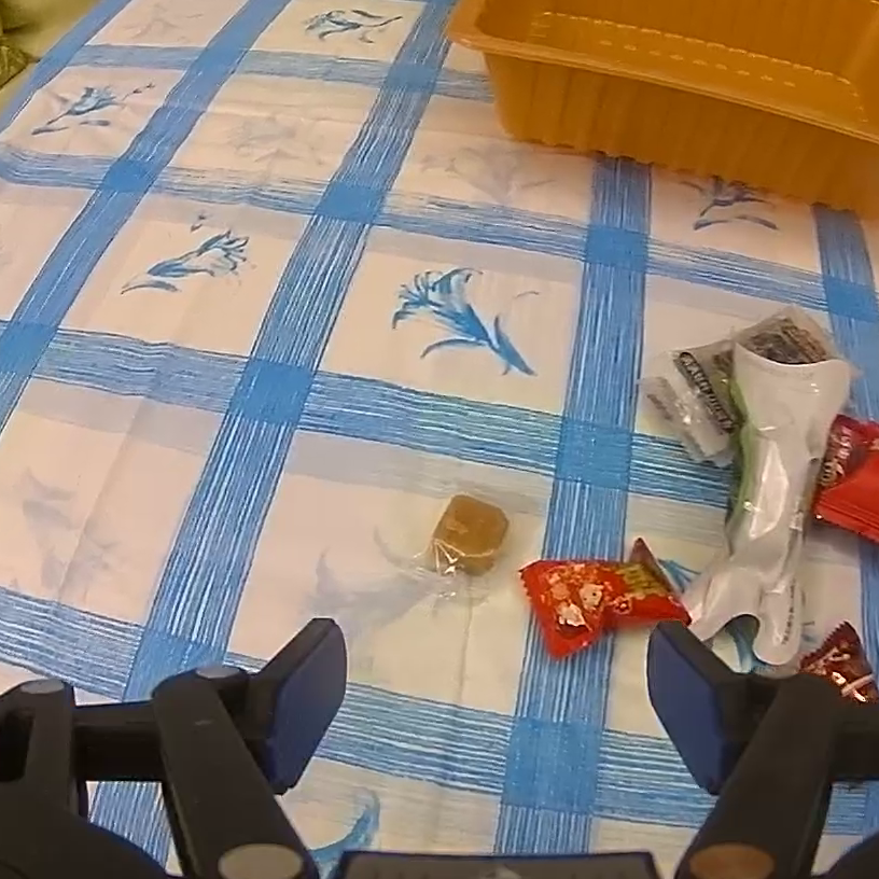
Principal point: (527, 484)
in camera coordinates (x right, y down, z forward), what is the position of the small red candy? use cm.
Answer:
[2.7, 5.0, 23.8]
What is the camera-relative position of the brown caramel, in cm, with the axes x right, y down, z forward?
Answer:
[-0.8, 2.8, 25.5]
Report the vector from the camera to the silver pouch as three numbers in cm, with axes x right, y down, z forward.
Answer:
[9.0, 1.7, 25.4]
